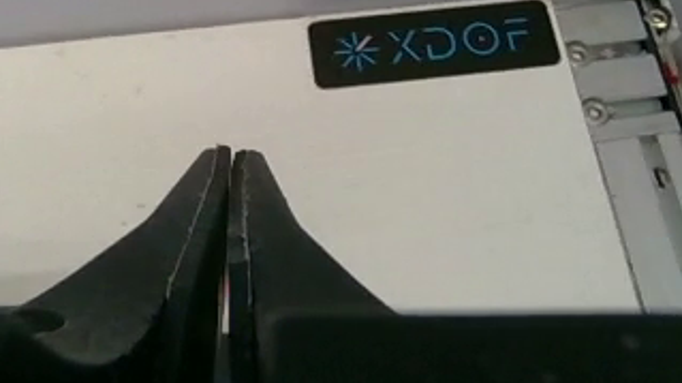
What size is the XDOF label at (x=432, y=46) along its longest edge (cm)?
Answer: 11.1 cm.
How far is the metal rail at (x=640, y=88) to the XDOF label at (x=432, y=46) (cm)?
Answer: 9.8 cm.
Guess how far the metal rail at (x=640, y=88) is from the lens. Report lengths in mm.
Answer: 380 mm.
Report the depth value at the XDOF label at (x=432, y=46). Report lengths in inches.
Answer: 14.8 in.
